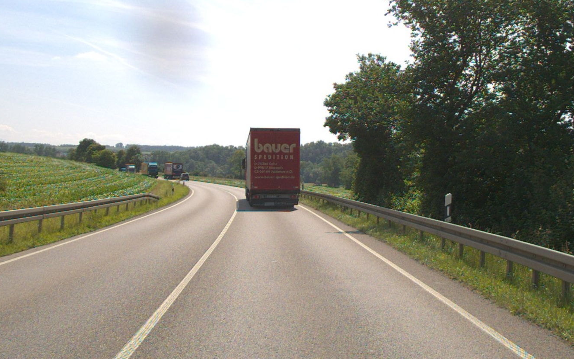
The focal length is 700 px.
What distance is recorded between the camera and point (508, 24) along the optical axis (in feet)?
72.4

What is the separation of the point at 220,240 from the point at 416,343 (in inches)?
445

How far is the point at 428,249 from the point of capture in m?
14.5

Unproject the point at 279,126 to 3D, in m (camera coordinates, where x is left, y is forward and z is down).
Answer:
(0.38, 34.73, -2.49)

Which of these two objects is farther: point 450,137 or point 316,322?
point 450,137

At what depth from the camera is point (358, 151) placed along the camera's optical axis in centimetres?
3916

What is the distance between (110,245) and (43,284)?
618cm

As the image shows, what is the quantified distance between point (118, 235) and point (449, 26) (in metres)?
12.1

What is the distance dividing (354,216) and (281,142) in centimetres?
900

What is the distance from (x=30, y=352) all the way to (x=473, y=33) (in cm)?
1939

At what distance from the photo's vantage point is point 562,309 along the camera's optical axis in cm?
771

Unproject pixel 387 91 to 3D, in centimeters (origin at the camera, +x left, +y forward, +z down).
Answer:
(-335, 2329, -279)

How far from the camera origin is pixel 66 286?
10078 mm

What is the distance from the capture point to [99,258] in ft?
44.8

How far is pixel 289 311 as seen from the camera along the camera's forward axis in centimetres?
816

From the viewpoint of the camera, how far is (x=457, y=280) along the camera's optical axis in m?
10.7

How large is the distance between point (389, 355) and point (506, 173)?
2030 centimetres

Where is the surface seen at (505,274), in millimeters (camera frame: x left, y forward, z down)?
(-3245, 10310, 1336)

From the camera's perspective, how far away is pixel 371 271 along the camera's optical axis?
11.8 metres

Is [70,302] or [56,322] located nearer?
[56,322]

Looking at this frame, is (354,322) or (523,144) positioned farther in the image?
(523,144)

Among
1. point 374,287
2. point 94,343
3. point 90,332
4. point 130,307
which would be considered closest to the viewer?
point 94,343

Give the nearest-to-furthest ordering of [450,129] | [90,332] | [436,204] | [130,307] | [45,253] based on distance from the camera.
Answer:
[90,332], [130,307], [45,253], [450,129], [436,204]
